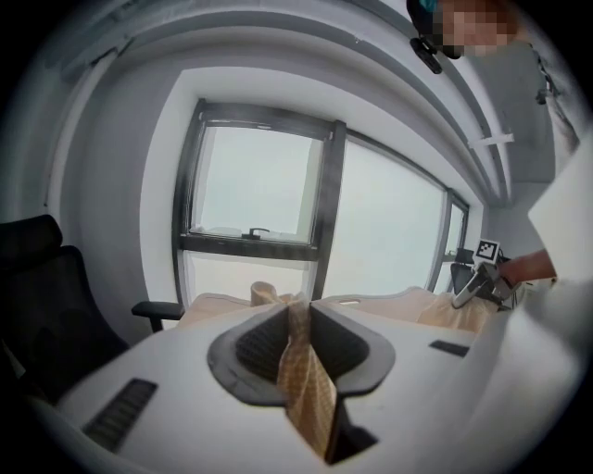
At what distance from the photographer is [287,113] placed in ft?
2.337

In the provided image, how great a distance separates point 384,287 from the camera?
1.184 meters

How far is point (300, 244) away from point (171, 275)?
82.9 centimetres

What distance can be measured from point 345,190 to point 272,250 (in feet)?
2.151

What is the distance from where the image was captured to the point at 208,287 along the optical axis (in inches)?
32.91

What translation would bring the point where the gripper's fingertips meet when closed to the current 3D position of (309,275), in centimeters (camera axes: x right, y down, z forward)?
(7.7, 21.8, 82.8)

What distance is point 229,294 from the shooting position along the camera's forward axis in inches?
34.39

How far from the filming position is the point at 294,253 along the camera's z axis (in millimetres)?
880

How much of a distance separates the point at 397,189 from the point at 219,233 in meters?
1.449

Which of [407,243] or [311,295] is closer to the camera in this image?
[311,295]

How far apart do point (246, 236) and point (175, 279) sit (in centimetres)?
54.2

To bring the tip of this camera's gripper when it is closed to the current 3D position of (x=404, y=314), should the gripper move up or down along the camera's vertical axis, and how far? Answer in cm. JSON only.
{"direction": "down", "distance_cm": 32.5}

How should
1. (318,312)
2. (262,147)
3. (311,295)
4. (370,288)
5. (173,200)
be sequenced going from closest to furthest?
(318,312) → (173,200) → (262,147) → (311,295) → (370,288)

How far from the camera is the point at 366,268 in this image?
1.093 m

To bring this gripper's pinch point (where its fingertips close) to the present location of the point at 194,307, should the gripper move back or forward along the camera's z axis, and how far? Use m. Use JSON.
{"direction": "forward", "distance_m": 0.313}

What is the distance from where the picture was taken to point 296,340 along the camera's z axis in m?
0.097

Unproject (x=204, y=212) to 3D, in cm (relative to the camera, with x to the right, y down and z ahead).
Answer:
(-59.5, -15.1, 78.8)

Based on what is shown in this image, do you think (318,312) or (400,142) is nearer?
(318,312)

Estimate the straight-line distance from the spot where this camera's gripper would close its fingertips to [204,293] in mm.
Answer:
624

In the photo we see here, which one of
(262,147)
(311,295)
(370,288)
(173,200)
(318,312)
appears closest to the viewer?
(318,312)

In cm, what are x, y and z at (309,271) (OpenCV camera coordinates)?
(8.5, 24.6, 93.8)

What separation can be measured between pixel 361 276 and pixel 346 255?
26.7 centimetres

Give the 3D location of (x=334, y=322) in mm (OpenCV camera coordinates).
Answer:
(22, 53, 75)

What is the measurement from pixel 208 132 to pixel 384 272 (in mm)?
1756

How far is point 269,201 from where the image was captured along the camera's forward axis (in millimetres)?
862

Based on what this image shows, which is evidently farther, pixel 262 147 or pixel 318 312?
pixel 262 147

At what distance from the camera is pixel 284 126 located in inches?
28.77
